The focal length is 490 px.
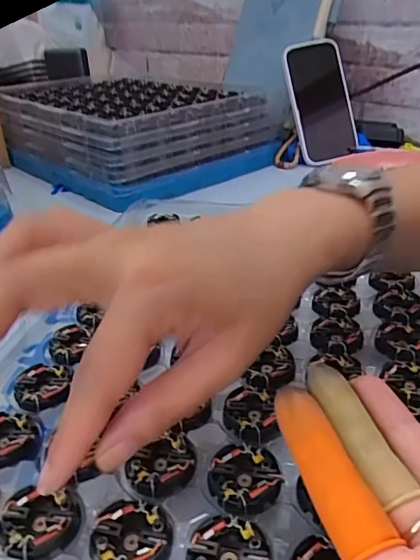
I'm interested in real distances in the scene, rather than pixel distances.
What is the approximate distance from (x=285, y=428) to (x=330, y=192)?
115mm

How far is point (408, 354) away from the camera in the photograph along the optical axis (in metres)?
0.281

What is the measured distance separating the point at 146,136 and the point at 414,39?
0.395m

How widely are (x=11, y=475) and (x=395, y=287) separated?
0.868 ft

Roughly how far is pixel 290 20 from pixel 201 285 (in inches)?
25.47

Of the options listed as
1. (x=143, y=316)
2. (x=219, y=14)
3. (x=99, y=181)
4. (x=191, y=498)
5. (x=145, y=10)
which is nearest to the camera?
(x=143, y=316)

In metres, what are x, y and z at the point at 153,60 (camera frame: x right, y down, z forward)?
(-0.116, -0.454, 1.019)

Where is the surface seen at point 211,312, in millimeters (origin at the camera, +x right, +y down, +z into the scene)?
(0, 12, 178)

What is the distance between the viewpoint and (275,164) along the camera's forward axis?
64.6cm

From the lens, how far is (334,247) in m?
0.221

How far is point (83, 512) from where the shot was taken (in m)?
0.205

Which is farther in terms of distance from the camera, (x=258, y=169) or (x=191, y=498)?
(x=258, y=169)

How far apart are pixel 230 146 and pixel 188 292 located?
1.522 feet

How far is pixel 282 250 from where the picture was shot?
21.3cm

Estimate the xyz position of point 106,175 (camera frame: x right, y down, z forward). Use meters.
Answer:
(-0.110, -0.112, 0.521)

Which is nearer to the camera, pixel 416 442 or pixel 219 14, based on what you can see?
pixel 416 442

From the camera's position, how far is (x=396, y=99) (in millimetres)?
688

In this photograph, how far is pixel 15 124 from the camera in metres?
0.647

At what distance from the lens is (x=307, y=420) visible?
0.178 metres

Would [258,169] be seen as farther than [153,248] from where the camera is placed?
Yes

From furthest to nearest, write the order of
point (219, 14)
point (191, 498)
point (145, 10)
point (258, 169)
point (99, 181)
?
point (145, 10), point (219, 14), point (258, 169), point (99, 181), point (191, 498)

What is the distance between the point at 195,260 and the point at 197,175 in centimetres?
41.0

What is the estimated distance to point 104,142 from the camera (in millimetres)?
503
